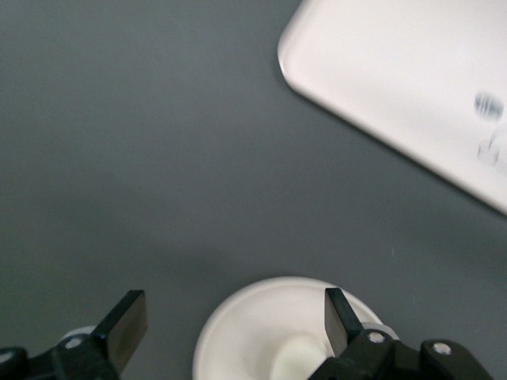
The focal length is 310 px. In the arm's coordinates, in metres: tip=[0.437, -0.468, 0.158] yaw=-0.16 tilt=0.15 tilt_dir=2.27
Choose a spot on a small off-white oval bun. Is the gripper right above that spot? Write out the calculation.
Small off-white oval bun: pixel (298, 356)
Spot straight below the gripper: (263, 254)
Error right in the picture ≈ 0.035 m
Error up in the picture ≈ -0.102 m
Picture right, in the arm's axes = (cos(yaw), sin(yaw)) = (cos(-0.16), sin(-0.16)) = (0.987, -0.159)
Picture up, in the arm's axes = (-sin(yaw), cos(yaw)) = (0.159, 0.987)
Move = error right × picture right + error up × picture up = 0.035 × (0.987, -0.159) + (-0.102) × (0.159, 0.987) = (0.018, -0.106) m
Goal = tip + move = (0.437, -0.468) + (0.018, -0.106) = (0.455, -0.574) m
Distance to move = √(0.018² + (-0.106)²) = 0.108 m
Lined up (within 0.02 m)? 0.108 ≥ 0.02, so no
